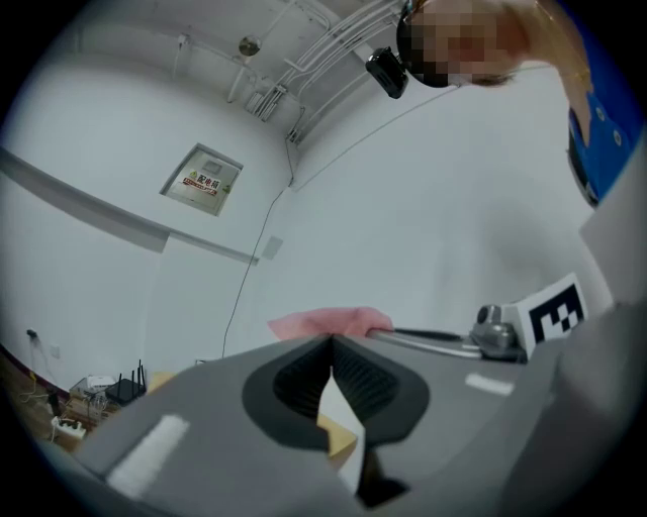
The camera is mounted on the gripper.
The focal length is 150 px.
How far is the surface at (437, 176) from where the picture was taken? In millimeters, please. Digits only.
441

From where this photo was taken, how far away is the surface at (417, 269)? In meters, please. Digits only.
0.417

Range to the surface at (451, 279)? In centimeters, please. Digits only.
33.8

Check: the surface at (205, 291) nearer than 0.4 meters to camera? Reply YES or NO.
NO

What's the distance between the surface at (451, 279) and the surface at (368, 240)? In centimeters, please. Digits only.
32.2

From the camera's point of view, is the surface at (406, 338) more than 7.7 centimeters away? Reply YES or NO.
YES

